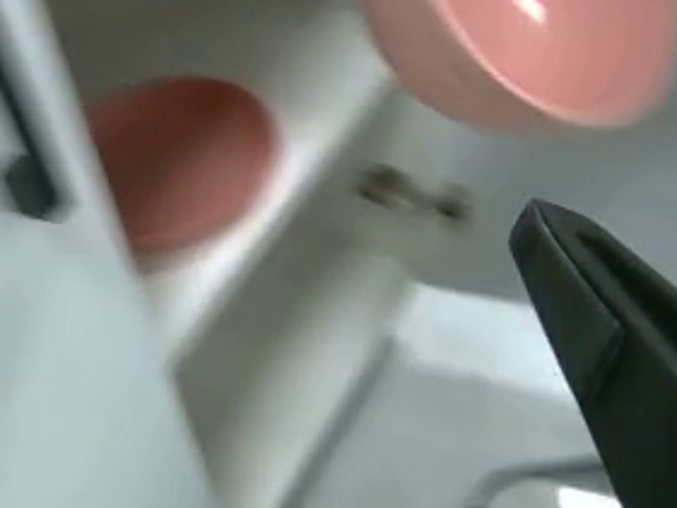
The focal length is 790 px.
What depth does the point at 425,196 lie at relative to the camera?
0.753m

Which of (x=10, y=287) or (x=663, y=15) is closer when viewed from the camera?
(x=10, y=287)

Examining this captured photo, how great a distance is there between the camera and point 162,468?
412 mm

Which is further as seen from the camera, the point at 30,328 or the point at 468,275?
the point at 468,275

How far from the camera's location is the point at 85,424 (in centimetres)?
33.5

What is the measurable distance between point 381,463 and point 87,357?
1.789ft

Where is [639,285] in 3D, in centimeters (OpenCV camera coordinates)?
(4.2, 0.5, 12.4)

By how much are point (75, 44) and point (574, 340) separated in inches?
25.12

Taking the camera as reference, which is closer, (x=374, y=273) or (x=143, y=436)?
(x=143, y=436)

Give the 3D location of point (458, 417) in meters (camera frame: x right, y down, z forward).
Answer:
(0.121, 0.172, 0.863)

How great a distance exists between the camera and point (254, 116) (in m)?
0.527

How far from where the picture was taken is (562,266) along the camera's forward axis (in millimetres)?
132

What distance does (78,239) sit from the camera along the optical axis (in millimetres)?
303

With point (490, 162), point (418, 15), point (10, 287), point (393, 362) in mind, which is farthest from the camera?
point (393, 362)

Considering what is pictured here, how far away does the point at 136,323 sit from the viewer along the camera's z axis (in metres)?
0.355

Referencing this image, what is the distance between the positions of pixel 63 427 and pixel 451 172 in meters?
0.485

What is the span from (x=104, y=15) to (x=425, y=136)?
12.07 inches

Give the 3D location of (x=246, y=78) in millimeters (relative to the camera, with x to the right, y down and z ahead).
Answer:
(-71, -136, 613)

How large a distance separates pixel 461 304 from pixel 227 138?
1.662 feet

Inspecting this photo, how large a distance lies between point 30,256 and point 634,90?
10.55 inches

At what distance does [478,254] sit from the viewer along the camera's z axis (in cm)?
78.9

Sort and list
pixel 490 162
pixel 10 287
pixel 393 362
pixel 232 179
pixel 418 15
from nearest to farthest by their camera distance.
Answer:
pixel 10 287 → pixel 418 15 → pixel 232 179 → pixel 490 162 → pixel 393 362

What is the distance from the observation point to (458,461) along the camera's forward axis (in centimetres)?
83.0
